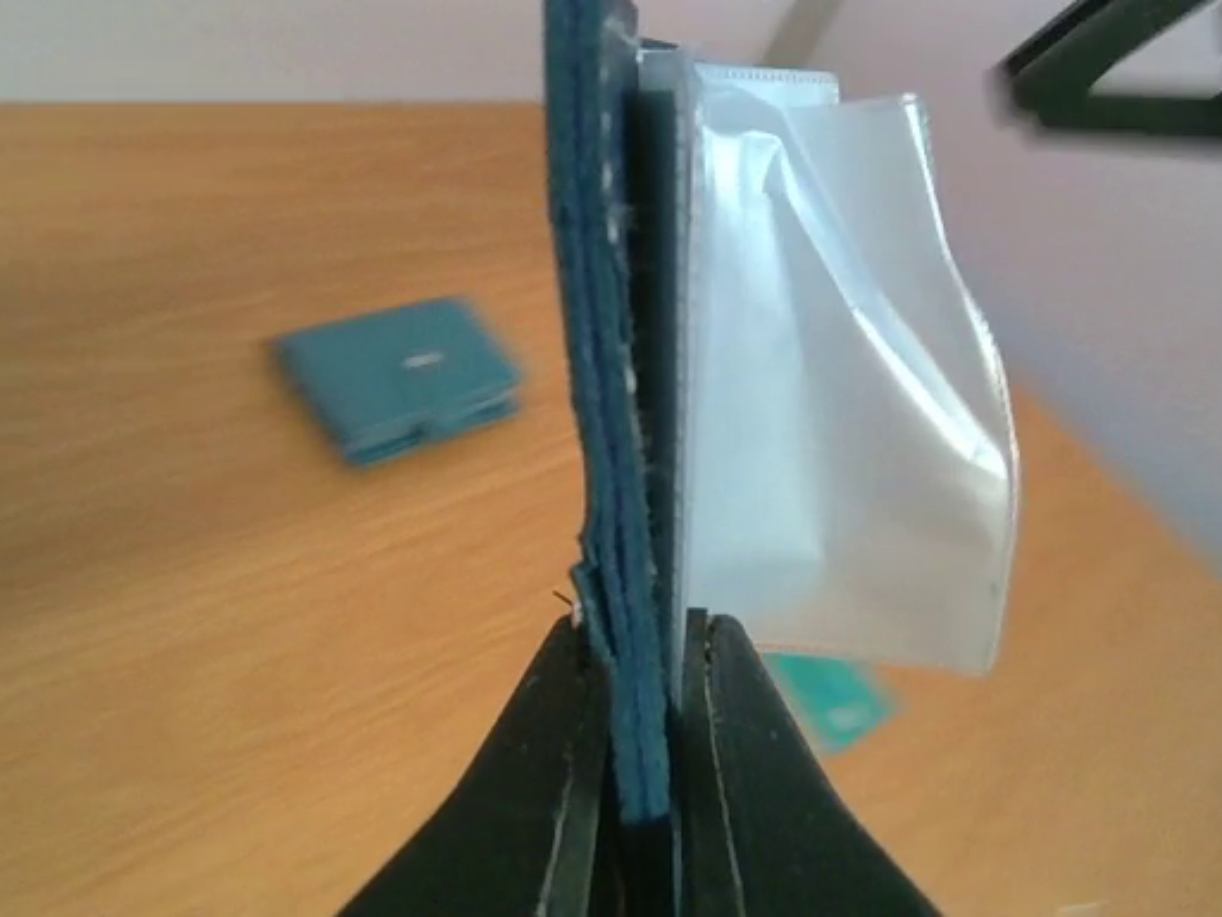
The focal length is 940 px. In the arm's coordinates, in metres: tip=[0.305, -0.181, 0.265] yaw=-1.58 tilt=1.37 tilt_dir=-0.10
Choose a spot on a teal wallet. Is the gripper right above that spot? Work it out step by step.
Teal wallet: at (398, 377)
Going straight down, the gripper lands: below the image
Gap right in the image ≈ -0.032 m
Gap up in the image ≈ 0.279 m
Image right, in the arm's axes = (cos(yaw), sin(yaw)) = (cos(-1.58), sin(-1.58)) = (-0.009, -1.000)
Image up, in the arm's axes = (-sin(yaw), cos(yaw)) = (1.000, -0.009)
Move = gap right × image right + gap up × image up = -0.032 × (-0.009, -1.000) + 0.279 × (1.000, -0.009) = (0.279, 0.029) m
Target = tip + move = (0.305, -0.181) + (0.279, 0.029) = (0.584, -0.152) m
Distance to move = √(0.279² + 0.029²) = 0.281 m
Lined up (within 0.02 m)? 0.281 ≥ 0.02, so no
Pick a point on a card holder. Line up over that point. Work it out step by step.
Card holder: at (608, 322)
Going straight down, the gripper lands: below the image
Gap right in the image ≈ -0.020 m
Gap up in the image ≈ 0.001 m
Image right, in the arm's axes = (cos(yaw), sin(yaw)) = (cos(-1.58), sin(-1.58)) = (-0.009, -1.000)
Image up, in the arm's axes = (-sin(yaw), cos(yaw)) = (1.000, -0.009)
Move = gap right × image right + gap up × image up = -0.020 × (-0.009, -1.000) + 0.001 × (1.000, -0.009) = (0.001, 0.020) m
Target = tip + move = (0.305, -0.181) + (0.001, 0.020) = (0.306, -0.161) m
Distance to move = √(0.001² + 0.020²) = 0.02002 m
Lined up before the move (within 0.02 m)? 0.02002 ≥ 0.02, so no
